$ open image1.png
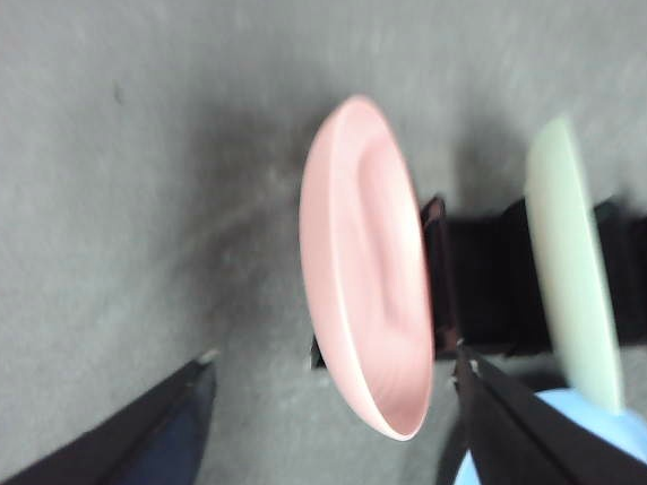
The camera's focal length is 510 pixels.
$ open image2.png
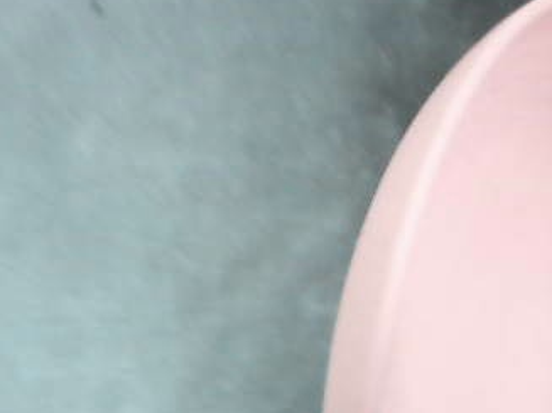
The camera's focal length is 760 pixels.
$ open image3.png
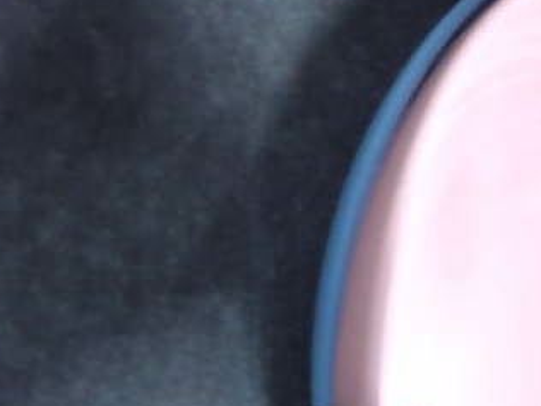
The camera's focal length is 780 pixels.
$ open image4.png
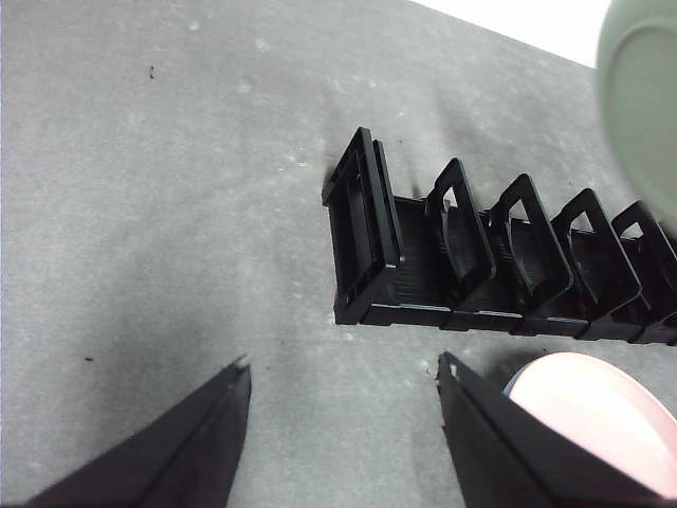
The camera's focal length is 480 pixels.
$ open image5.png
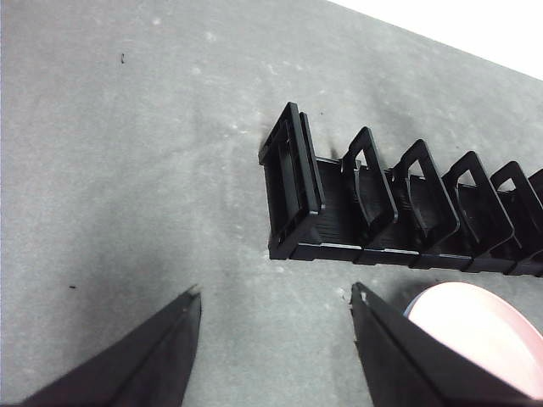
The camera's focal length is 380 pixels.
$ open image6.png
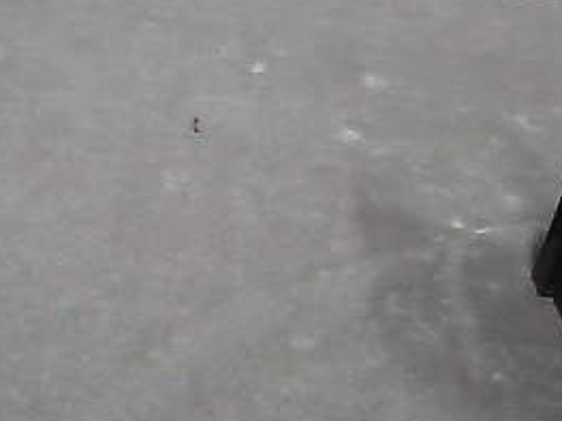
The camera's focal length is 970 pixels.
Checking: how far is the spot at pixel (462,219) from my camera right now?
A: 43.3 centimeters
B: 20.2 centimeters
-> A: 43.3 centimeters
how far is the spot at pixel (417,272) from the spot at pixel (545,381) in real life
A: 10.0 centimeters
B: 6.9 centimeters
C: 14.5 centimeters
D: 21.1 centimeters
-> B: 6.9 centimeters
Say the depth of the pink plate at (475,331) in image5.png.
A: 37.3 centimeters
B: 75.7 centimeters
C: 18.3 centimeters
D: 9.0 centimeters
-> A: 37.3 centimeters
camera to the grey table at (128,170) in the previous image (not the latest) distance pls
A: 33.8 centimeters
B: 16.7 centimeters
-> A: 33.8 centimeters
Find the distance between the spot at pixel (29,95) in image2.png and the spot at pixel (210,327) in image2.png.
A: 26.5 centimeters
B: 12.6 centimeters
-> B: 12.6 centimeters
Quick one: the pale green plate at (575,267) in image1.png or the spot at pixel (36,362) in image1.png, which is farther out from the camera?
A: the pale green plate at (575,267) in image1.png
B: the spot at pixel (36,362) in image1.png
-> B: the spot at pixel (36,362) in image1.png
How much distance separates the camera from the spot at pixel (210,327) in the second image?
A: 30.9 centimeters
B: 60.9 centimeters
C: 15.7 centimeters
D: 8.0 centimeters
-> A: 30.9 centimeters
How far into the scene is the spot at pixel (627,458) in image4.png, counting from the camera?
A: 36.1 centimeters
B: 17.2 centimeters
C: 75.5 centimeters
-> A: 36.1 centimeters
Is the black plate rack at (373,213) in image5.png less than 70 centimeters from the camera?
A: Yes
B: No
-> A: Yes
